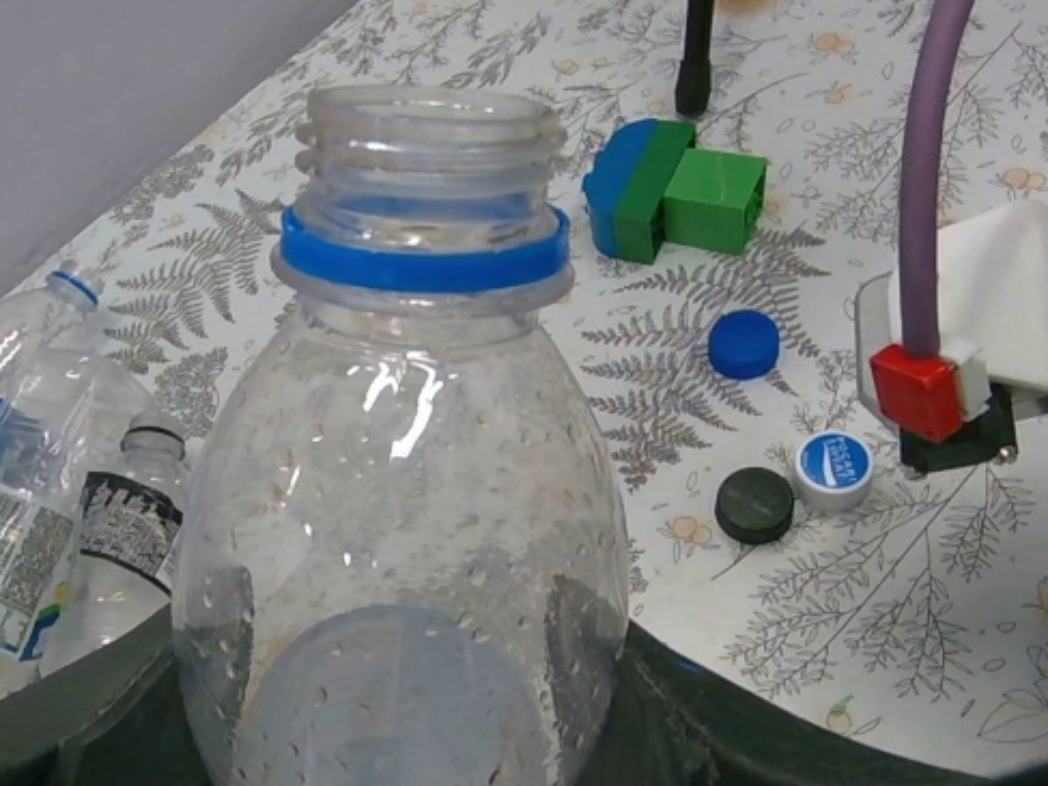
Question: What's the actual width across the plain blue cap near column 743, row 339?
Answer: 1.1 in

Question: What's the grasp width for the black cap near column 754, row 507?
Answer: 1.2 in

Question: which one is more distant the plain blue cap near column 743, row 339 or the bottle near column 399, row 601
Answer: the plain blue cap

